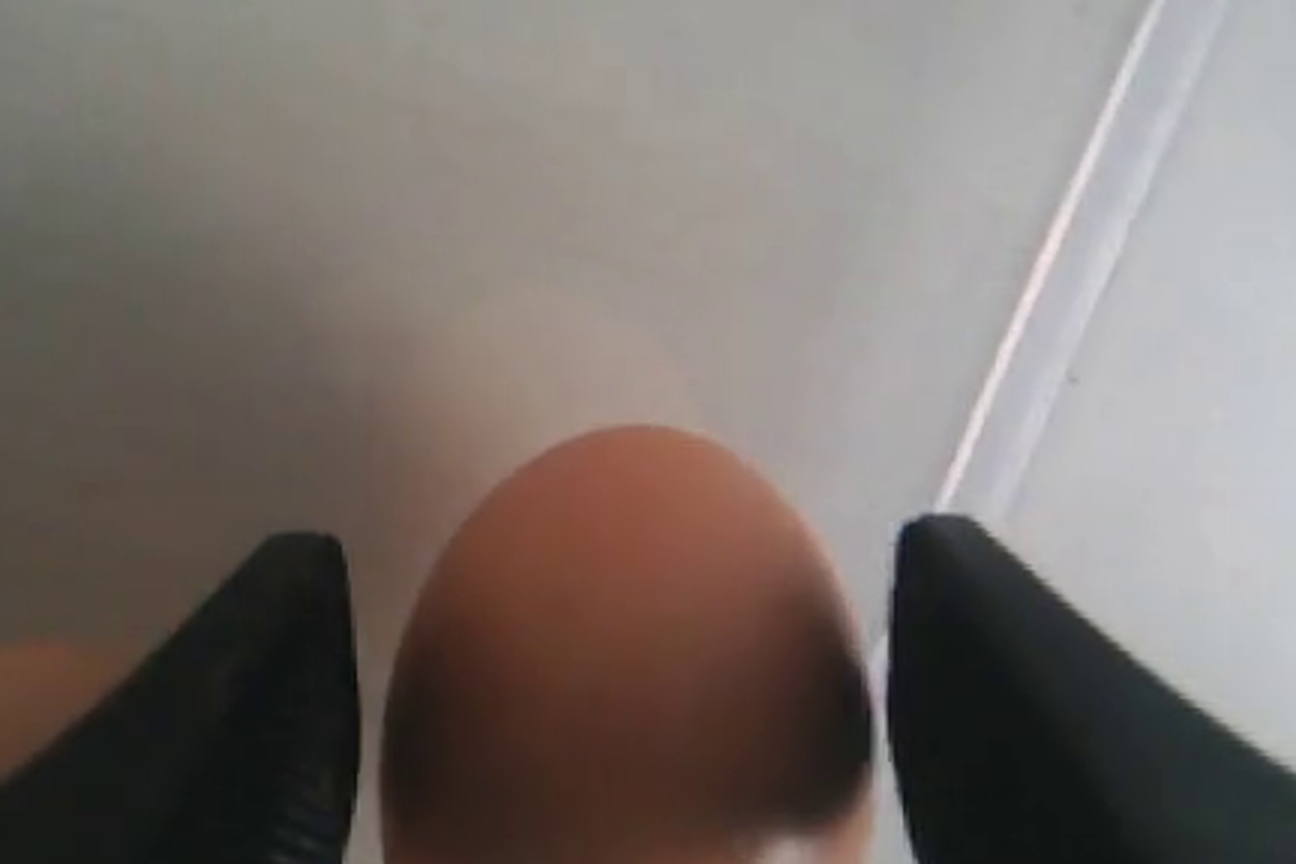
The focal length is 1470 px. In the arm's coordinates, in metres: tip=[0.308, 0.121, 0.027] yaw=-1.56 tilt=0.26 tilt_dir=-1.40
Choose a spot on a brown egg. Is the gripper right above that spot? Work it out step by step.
Brown egg: pixel (625, 730)
Going straight down, the gripper lands at: (618, 638)
Error right in the picture ≈ -0.003 m
Error up in the picture ≈ 0.001 m
Picture right, in the arm's axes = (cos(yaw), sin(yaw)) = (cos(-1.56), sin(-1.56)) = (0.011, -1.000)
Picture up, in the arm's axes = (-sin(yaw), cos(yaw)) = (1.000, 0.011)
Move = error right × picture right + error up × picture up = -0.003 × (0.011, -1.000) + 0.001 × (1.000, 0.011) = (0.001, 0.003) m
Target = tip + move = (0.308, 0.121) + (0.001, 0.003) = (0.309, 0.124) m
Distance to move = √(0.001² + 0.003²) = 0.003 m
Lined up (within 0.02 m)? 0.003 < 0.02, so yes
